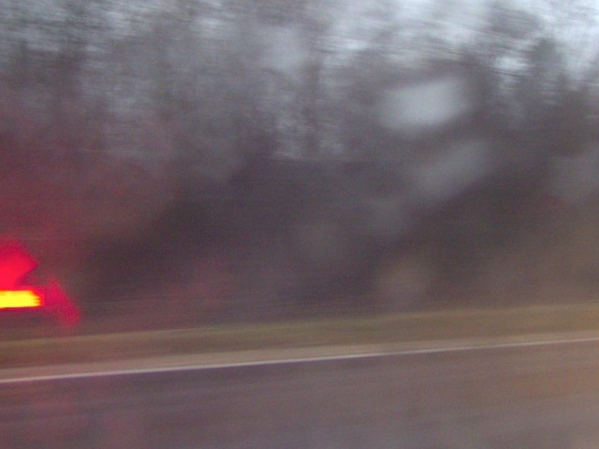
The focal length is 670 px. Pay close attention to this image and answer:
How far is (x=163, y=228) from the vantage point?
1304cm

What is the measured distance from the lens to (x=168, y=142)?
13.8 m

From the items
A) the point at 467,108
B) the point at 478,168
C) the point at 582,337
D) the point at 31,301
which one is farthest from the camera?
the point at 478,168

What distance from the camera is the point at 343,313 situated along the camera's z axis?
12.7m

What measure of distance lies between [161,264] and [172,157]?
14.8ft

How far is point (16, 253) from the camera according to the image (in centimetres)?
413

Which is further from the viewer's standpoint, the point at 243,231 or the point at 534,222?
the point at 534,222

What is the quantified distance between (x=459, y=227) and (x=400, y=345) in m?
12.7

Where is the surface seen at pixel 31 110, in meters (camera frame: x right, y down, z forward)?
(-5.30, -2.16, 13.38)

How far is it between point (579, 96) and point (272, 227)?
472 inches

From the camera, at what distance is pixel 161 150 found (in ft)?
47.6

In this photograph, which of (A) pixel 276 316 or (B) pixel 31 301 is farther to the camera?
(A) pixel 276 316

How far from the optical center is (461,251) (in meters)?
19.4

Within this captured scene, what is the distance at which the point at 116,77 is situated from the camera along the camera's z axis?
15706mm

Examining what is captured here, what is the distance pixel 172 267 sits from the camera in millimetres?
13470

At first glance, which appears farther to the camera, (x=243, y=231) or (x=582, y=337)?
(x=243, y=231)

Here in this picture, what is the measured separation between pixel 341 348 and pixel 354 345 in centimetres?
80

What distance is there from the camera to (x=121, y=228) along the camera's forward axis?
42.4 ft

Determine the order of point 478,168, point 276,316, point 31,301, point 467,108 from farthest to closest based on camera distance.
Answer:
point 478,168 → point 467,108 → point 276,316 → point 31,301

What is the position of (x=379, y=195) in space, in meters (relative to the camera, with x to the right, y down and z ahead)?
(2.51, -0.87, 21.04)

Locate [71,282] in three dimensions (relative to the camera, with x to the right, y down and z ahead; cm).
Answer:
(-141, 34, 417)

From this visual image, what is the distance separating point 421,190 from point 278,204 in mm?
7890

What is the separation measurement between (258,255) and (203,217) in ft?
5.73
